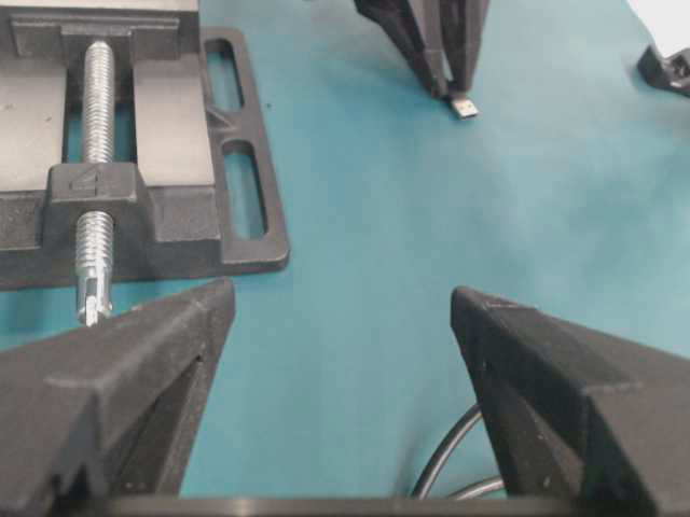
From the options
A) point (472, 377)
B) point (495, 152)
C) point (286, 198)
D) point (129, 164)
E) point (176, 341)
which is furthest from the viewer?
point (495, 152)

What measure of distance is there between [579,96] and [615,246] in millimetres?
134

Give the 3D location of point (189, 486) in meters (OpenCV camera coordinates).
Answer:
(-0.054, 0.088, 0.259)

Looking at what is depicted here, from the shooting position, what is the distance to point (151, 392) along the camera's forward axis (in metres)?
0.109

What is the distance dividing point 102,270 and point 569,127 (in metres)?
0.312

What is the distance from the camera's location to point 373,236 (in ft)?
1.157

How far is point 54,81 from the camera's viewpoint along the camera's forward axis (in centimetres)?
34.1

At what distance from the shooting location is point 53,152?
311 millimetres

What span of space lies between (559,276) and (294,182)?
147 millimetres

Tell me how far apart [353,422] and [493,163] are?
0.631 feet

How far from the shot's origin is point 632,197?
0.406 m

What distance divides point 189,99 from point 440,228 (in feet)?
0.481

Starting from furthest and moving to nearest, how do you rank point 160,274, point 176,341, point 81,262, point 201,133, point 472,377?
point 201,133
point 160,274
point 81,262
point 472,377
point 176,341

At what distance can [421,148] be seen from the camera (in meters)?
0.402

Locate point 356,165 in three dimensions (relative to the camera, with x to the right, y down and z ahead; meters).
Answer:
(0.013, -0.050, 0.385)

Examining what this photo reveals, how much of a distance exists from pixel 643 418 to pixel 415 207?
0.286m

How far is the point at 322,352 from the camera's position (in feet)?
1.000

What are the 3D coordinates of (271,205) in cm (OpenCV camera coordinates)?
(-3.1, -2.5, 34.3)

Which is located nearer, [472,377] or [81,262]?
[472,377]

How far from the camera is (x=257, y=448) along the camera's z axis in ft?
0.894

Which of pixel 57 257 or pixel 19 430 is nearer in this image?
pixel 19 430

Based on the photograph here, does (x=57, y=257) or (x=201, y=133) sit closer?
(x=57, y=257)

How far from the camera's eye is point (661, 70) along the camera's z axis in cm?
48.3
